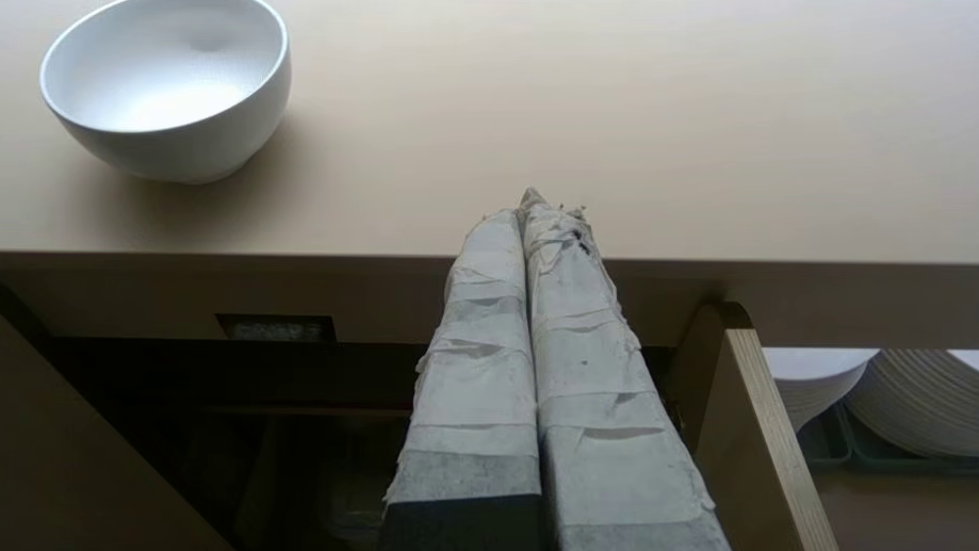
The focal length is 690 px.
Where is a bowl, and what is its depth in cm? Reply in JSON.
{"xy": [167, 71], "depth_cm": 37.2}
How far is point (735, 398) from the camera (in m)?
0.34
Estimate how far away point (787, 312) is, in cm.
36.1
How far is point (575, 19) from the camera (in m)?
0.45
